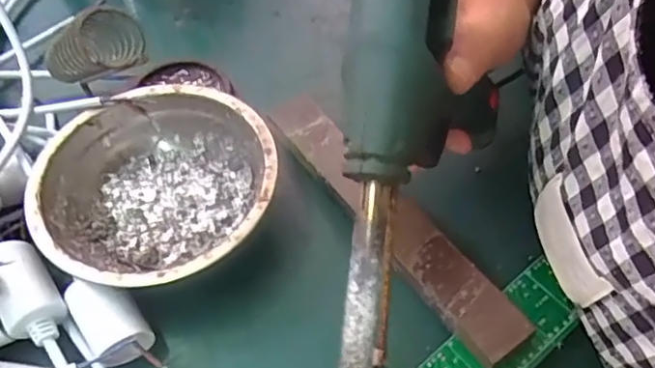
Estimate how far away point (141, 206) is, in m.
0.31
